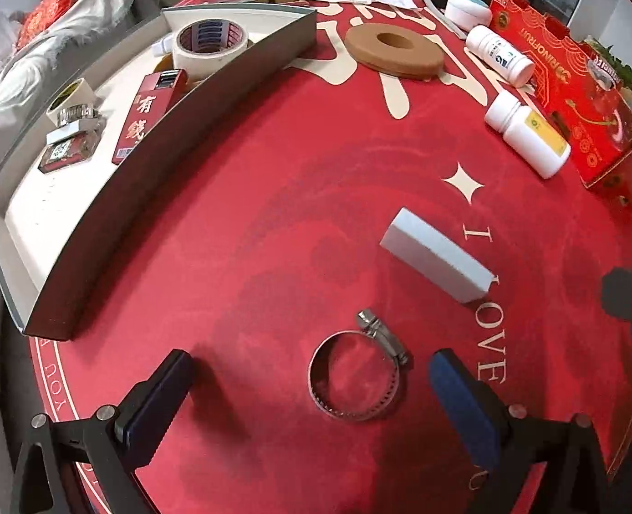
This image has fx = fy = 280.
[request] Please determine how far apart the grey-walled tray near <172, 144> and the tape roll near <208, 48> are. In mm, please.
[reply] 107 millimetres
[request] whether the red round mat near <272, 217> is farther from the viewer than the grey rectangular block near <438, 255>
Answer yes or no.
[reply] Yes
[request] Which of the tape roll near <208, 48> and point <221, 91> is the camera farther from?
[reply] The tape roll near <208, 48>
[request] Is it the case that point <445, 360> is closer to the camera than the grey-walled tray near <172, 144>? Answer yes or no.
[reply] Yes
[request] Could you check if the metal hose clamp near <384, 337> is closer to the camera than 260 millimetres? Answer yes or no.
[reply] Yes
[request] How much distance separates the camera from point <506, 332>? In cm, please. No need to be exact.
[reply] 11 centimetres
